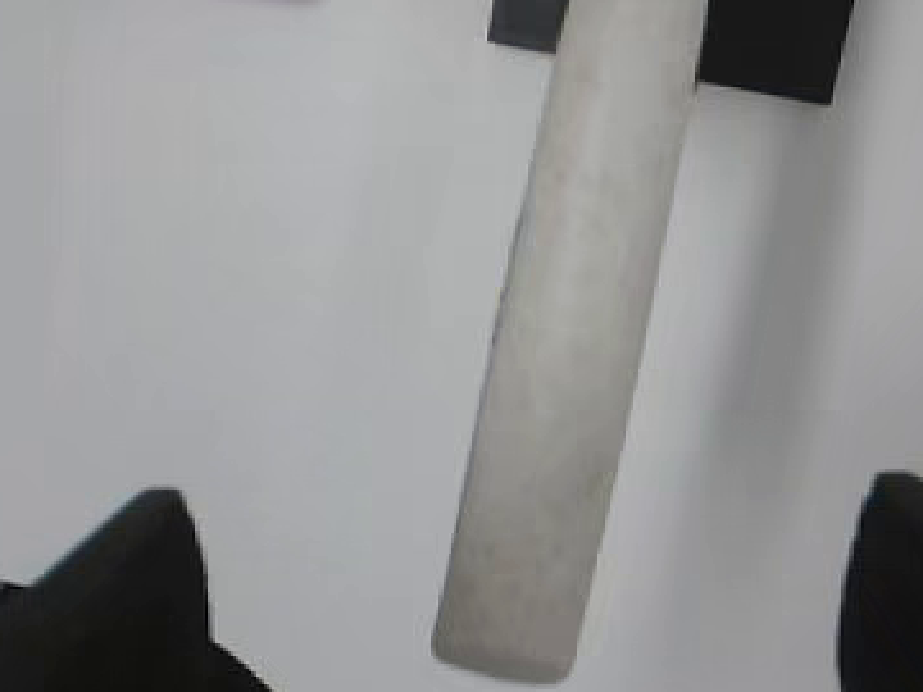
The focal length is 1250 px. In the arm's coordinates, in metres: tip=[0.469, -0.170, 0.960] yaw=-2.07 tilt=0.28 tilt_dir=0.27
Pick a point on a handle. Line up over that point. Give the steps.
Handle: at (573, 342)
Spot straight below the gripper: (571, 481)
Gap right in the image ≈ -0.001 m
Gap up in the image ≈ 0.017 m
Image right, in the arm's axes = (cos(yaw), sin(yaw)) = (cos(-2.07), sin(-2.07)) = (-0.479, -0.878)
Image up, in the arm's axes = (-sin(yaw), cos(yaw)) = (0.878, -0.479)
Move = gap right × image right + gap up × image up = -0.001 × (-0.479, -0.878) + 0.017 × (0.878, -0.479) = (0.015, -0.007) m
Target = tip + move = (0.469, -0.170) + (0.015, -0.007) = (0.484, -0.177) m
Length of the move = √(0.015² + (-0.007)²) = 0.017 m
Lined up already (within 0.02 m)? 0.017 < 0.02, so yes
